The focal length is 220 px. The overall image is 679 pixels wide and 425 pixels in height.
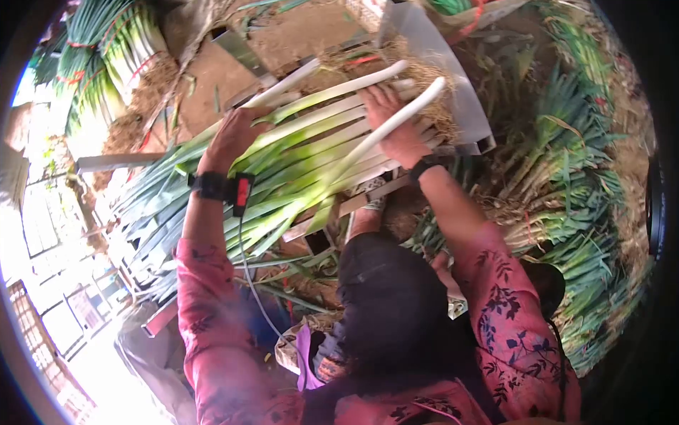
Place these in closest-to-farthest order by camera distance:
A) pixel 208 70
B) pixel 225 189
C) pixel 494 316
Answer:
pixel 494 316
pixel 225 189
pixel 208 70

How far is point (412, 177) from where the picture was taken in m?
0.352

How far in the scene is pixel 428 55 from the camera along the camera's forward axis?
288 millimetres

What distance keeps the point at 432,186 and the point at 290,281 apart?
0.557m

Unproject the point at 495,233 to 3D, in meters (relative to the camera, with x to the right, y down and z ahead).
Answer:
(0.215, 0.030, 0.244)

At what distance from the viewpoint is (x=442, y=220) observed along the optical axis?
0.312 m

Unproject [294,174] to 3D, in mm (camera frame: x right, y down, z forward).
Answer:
(-83, -69, 394)

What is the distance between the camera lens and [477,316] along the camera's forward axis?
8.71 inches

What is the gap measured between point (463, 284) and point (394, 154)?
246 mm

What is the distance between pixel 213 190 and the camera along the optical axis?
26.2cm

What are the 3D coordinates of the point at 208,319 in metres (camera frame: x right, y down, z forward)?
(-0.155, 0.130, 0.204)

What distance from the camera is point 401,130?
350 millimetres

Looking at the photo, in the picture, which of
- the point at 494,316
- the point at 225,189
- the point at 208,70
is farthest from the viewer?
the point at 208,70

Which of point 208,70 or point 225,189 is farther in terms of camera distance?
point 208,70

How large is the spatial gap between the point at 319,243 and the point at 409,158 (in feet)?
1.327

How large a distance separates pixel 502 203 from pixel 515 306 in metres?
0.485

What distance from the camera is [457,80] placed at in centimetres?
26.4

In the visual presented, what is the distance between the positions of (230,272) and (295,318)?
22.24 inches

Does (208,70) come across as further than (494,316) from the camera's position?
Yes

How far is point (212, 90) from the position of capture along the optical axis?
0.555 m

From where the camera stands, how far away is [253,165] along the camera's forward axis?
0.370 m

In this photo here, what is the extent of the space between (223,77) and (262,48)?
0.514 feet
